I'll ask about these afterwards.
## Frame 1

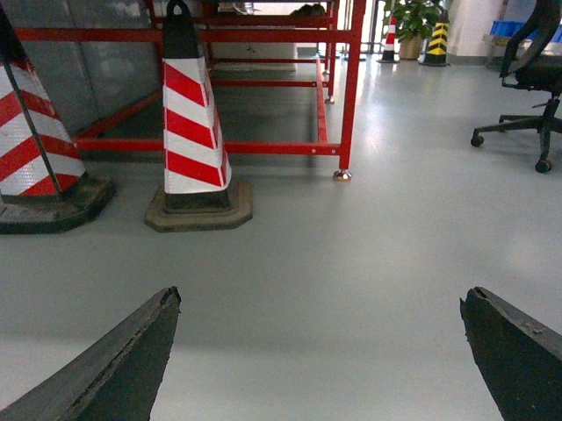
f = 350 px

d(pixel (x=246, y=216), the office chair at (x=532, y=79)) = 1.4 m
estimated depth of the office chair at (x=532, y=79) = 1.6 m
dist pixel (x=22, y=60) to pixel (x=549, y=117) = 2.2 m
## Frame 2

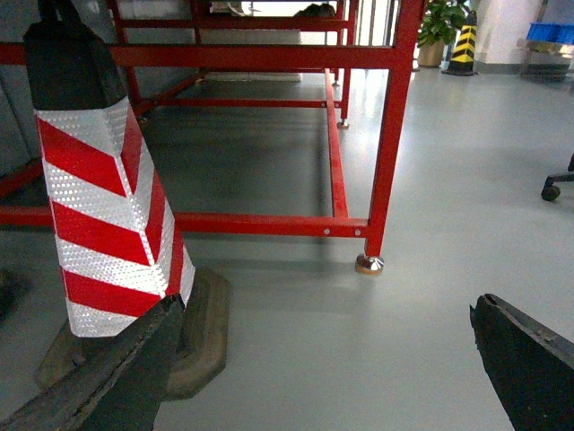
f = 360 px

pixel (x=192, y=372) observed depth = 0.7 m
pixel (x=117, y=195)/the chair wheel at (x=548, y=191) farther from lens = the chair wheel at (x=548, y=191)
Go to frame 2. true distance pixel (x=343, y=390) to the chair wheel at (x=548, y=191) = 1.2 m
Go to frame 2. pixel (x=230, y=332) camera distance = 0.8 m
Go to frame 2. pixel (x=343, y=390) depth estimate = 0.7 m
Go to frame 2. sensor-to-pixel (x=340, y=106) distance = 2.2 m
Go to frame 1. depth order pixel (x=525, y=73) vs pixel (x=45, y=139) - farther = pixel (x=525, y=73)
